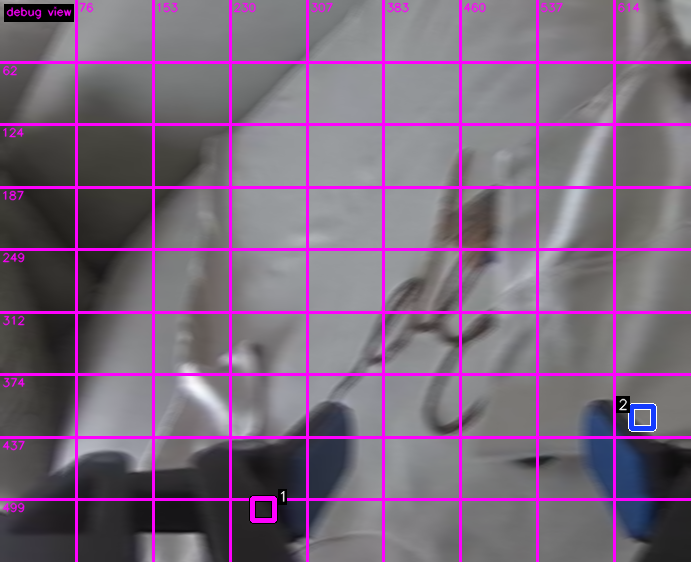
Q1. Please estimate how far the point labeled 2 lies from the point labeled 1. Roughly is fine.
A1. 14 centimetres.

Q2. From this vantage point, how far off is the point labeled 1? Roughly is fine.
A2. 8 centimetres.

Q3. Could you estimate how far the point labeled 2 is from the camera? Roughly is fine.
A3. 18 centimetres.

